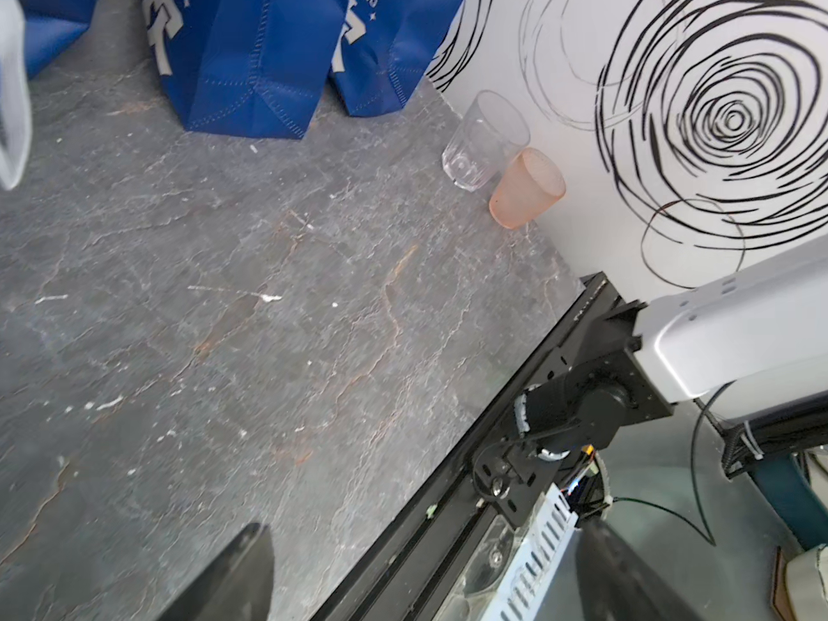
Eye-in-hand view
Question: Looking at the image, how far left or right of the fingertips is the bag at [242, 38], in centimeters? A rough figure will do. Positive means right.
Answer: -14

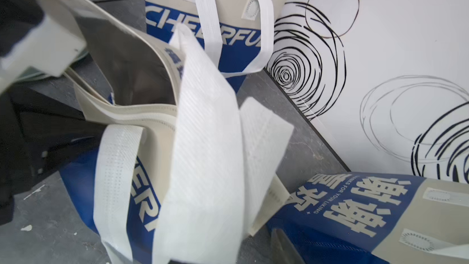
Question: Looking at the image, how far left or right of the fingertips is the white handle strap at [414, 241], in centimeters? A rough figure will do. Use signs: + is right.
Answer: 19

